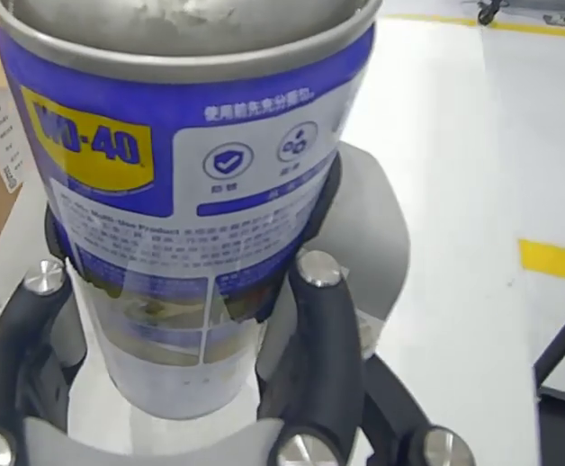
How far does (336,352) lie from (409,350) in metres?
0.195

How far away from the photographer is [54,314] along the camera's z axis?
3.15 inches

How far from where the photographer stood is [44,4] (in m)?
0.053

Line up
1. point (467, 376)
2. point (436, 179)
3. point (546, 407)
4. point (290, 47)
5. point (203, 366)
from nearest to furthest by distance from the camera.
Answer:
point (290, 47)
point (203, 366)
point (467, 376)
point (436, 179)
point (546, 407)

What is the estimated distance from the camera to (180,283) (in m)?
0.087

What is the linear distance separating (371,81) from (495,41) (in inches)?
75.20

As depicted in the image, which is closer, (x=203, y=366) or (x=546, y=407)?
(x=203, y=366)

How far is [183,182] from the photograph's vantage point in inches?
2.58

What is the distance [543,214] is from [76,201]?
55.30 inches

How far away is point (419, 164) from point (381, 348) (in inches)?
6.60

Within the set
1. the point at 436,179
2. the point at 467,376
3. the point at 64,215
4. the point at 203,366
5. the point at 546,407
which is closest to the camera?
the point at 64,215

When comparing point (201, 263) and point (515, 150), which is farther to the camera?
point (515, 150)

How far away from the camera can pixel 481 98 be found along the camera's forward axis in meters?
0.437

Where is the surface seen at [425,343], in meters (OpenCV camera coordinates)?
(0.074, 0.059, 0.267)

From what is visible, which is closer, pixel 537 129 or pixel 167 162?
pixel 167 162

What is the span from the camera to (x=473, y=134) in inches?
15.74

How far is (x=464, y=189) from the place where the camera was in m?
0.353

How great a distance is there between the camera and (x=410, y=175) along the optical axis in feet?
1.175

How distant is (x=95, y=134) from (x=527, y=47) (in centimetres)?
234.9

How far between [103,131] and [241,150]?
2.1 cm

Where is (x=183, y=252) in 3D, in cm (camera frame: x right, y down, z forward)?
(-1.9, 0.4, 7.9)

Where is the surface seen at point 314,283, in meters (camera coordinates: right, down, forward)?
(0.005, 0.010, 0.090)

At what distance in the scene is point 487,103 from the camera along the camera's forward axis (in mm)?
434
